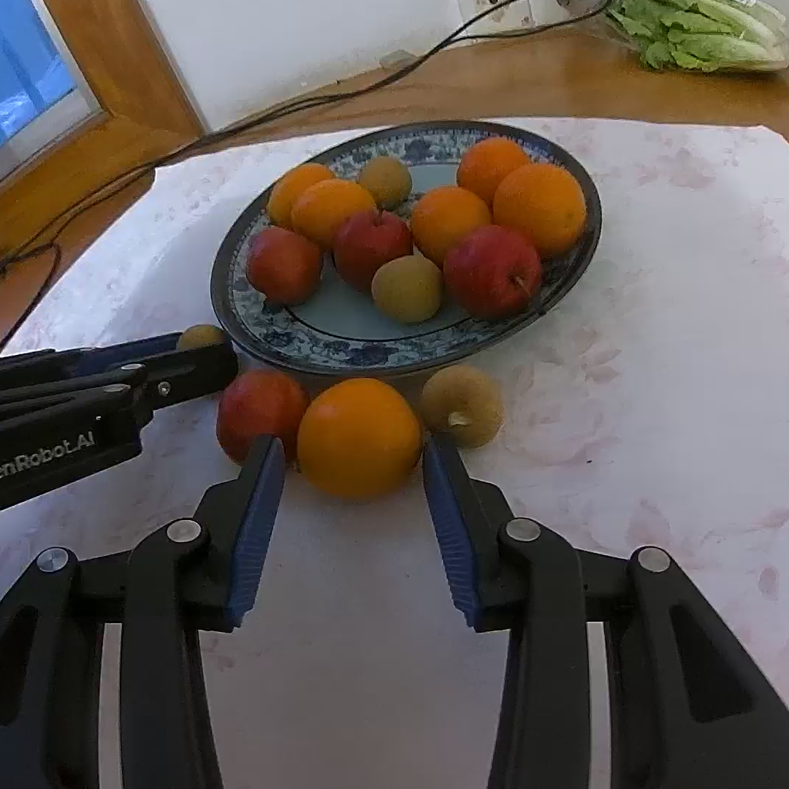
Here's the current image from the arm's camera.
A crop window is centered on the red apple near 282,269. To re-center it on the red fruit near 493,269, which way should it slide, right or left? right
Viewing this photo the right way up, on which side of the red apple does the red fruit near 493,269 appear: right or left? right
